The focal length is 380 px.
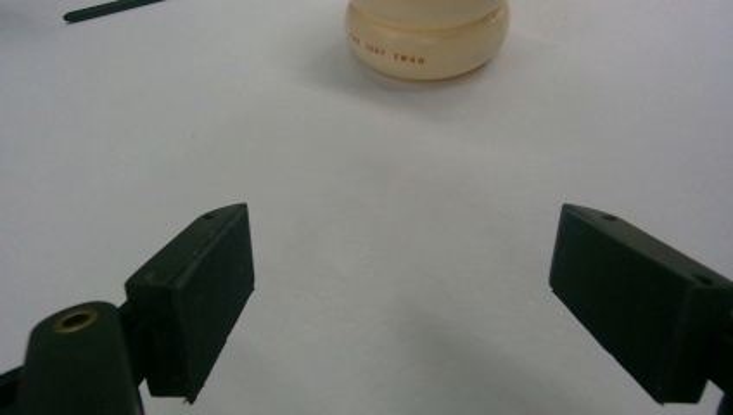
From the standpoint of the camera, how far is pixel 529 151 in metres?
0.191

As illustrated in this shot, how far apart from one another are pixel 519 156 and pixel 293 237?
0.119 m

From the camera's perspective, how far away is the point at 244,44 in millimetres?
273

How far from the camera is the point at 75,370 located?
0.166ft

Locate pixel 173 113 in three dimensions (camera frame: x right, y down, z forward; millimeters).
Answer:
(-119, -58, 232)

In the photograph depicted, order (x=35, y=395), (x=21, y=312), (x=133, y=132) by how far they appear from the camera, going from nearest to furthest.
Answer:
(x=35, y=395) → (x=21, y=312) → (x=133, y=132)

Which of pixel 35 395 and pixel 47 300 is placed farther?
pixel 47 300

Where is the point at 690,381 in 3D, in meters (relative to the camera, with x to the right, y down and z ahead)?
(0.059, 0.031, 0.068)

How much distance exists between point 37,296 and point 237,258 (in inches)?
5.54

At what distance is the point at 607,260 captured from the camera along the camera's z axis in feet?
0.263

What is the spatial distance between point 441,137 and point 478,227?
2.29 inches

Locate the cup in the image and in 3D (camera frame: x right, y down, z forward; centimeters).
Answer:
[427,38], at (3.4, -9.1, 20.3)

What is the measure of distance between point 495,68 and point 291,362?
20.3cm

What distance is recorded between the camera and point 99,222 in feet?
0.610

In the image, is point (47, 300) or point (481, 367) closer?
point (481, 367)

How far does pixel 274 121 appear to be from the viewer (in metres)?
0.219

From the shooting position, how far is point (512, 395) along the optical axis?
0.128 metres

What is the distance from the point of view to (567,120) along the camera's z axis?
203 millimetres
